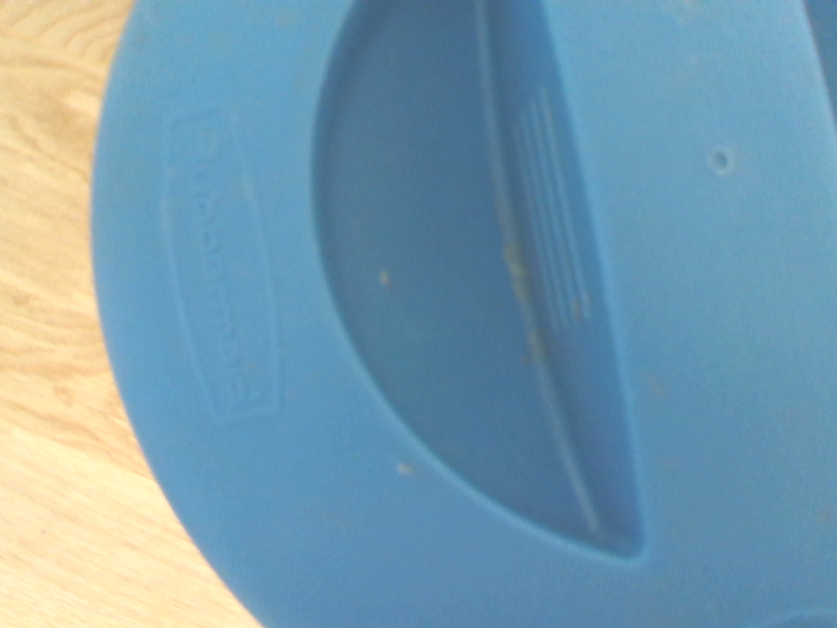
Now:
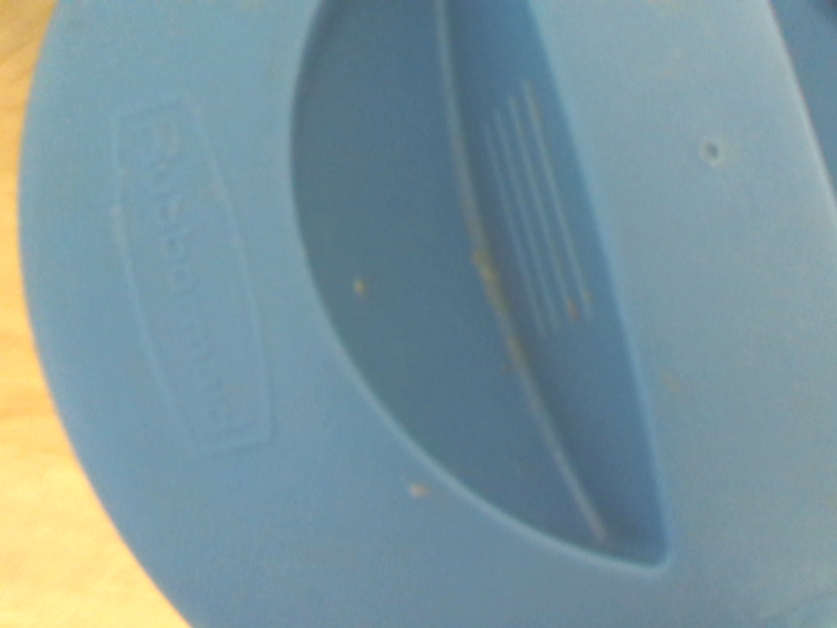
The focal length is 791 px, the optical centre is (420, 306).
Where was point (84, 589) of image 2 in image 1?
[20, 571]
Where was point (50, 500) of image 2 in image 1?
[2, 467]
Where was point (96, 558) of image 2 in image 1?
[37, 538]
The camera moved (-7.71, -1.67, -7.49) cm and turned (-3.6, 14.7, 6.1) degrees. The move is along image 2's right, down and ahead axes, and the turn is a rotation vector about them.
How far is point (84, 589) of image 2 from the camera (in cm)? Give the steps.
In image 1: (20, 571)
Lens distortion: small
Corrected for the turn = (20, 571) rotated by (3.6, -14.7, -6.1) degrees = (-230, 618)
Parallax in x = -230 - 84 = -314 px
Pixels from centre = -230 - 420 = -650 px
Depth = (focal length · move right - pixels from centre · move ahead) / parallax = (791 · (-7.71) - (-650) · (-7.49)) / (-314) = (-6098.61 - 4868.5) / (-314) = -10967.11 / (-314) = 34.9 cm
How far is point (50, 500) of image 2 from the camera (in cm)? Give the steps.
In image 1: (2, 467)
Lens distortion: small
Corrected for the turn = (2, 467) rotated by (3.6, -14.7, -6.1) degrees = (-274, 505)
Parallax in x = -274 - 50 = -324 px
Pixels from centre = -274 - 420 = -694 px
Depth = (focal length · move right - pixels from centre · move ahead) / parallax = (791 · (-7.71) - (-694) · (-7.49)) / (-324) = (-6098.61 - 5198.06) / (-324) = -11296.67 / (-324) = 34.9 cm
